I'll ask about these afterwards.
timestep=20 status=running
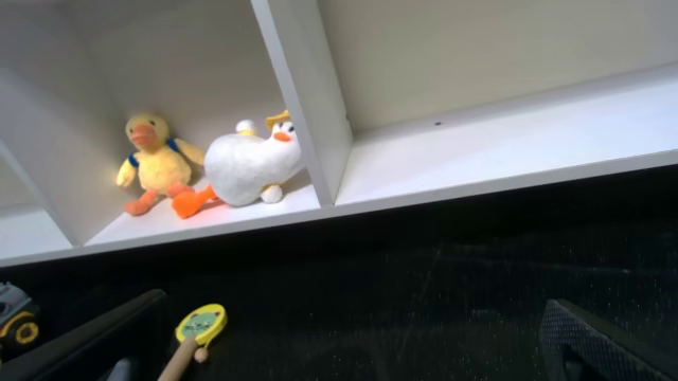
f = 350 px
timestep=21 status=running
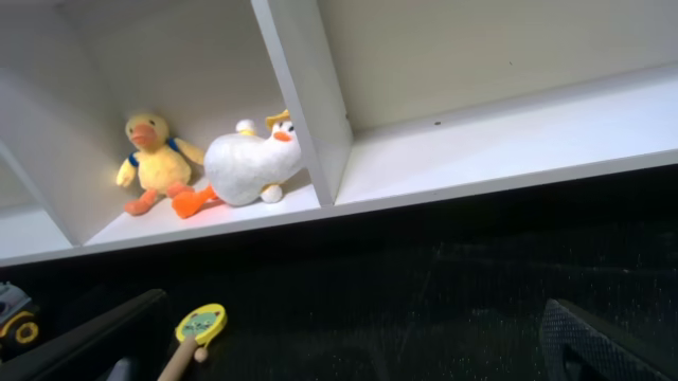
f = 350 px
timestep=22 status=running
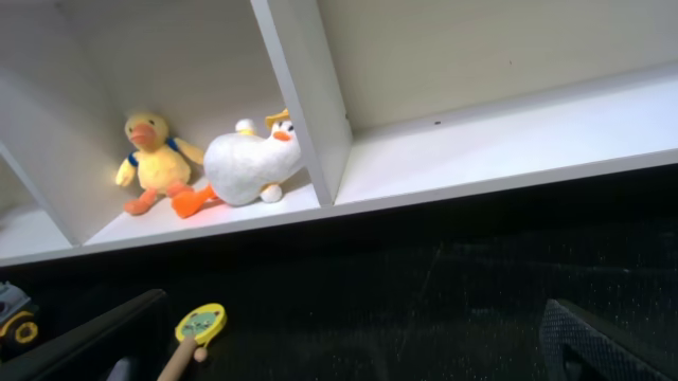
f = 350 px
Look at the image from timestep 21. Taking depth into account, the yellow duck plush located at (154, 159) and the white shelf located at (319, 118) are 25.3 cm apart.
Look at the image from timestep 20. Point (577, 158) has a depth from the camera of 27.8 cm.
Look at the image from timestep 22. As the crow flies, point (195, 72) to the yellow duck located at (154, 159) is 12.4 cm.
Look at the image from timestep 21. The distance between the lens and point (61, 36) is 41.5 cm.
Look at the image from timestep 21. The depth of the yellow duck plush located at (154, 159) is 44.9 cm.
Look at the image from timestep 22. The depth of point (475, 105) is 44.7 cm.
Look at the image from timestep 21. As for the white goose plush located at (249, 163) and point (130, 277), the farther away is point (130, 277).
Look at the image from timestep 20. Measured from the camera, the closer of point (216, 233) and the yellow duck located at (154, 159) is point (216, 233).
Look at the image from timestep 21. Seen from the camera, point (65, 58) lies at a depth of 41.5 cm.
